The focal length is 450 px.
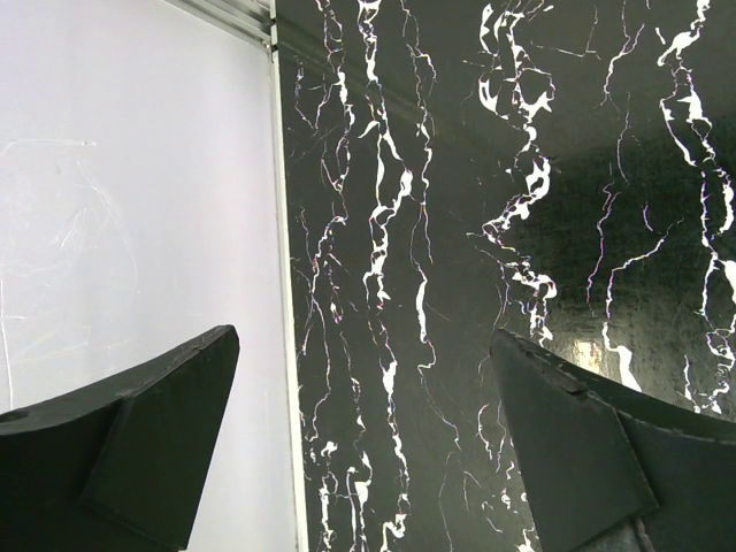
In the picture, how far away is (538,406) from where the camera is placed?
0.11 m

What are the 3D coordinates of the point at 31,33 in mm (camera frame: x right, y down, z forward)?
(-255, -186, 336)

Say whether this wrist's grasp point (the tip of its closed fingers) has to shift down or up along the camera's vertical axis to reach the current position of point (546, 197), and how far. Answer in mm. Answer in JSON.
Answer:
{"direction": "up", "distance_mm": 75}

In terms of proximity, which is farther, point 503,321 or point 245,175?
point 245,175

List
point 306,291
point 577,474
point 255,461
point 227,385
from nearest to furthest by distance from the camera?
point 577,474 < point 227,385 < point 306,291 < point 255,461

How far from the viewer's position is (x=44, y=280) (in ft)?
1.09

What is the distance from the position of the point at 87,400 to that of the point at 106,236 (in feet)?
1.11

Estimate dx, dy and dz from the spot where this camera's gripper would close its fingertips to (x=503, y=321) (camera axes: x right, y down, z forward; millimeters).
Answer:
(97, 10, 170)

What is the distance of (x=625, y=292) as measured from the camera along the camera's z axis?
274 mm

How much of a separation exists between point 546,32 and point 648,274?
0.569ft

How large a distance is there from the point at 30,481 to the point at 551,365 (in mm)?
103

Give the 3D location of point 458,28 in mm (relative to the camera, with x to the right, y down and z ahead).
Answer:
(67, -192, 338)

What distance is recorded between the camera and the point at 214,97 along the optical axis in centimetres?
46.2

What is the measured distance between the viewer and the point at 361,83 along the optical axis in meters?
0.39

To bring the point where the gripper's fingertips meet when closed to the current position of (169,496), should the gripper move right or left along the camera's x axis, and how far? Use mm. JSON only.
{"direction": "left", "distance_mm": 44}

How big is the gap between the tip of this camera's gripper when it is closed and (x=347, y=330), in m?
0.26

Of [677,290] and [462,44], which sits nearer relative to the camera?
[677,290]

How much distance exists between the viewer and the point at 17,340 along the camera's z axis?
318mm

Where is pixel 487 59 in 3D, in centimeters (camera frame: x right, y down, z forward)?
(8.6, -16.2, 32.5)

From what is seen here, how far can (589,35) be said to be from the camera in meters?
0.28

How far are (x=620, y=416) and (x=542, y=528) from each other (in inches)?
1.89

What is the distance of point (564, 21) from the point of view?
0.29m

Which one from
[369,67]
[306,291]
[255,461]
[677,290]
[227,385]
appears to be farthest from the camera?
[255,461]

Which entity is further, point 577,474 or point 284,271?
point 284,271

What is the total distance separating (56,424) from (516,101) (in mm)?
323

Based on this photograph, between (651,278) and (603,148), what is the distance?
3.38 inches

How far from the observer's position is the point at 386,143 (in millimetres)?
378
